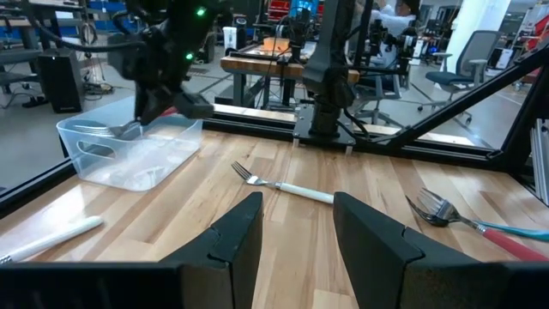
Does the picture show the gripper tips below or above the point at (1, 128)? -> Below
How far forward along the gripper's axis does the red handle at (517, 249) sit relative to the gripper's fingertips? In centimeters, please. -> About 18.3 cm
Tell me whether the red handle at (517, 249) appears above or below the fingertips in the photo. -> Below
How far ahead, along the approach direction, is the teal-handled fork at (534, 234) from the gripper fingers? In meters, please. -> About 0.211 m
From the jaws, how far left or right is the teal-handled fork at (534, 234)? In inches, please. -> Right: 13.0 in
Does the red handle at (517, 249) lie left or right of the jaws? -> Right
